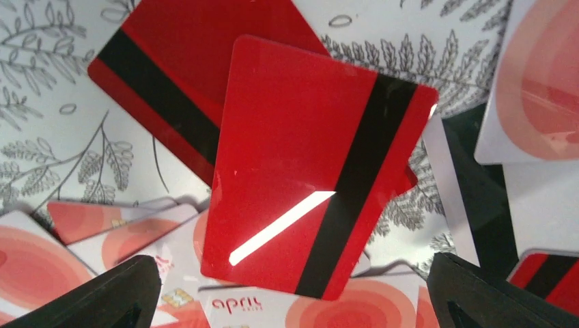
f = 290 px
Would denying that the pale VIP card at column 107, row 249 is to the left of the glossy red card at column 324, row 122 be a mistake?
Yes.

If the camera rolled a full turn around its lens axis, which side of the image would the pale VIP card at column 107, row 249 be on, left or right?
Left.

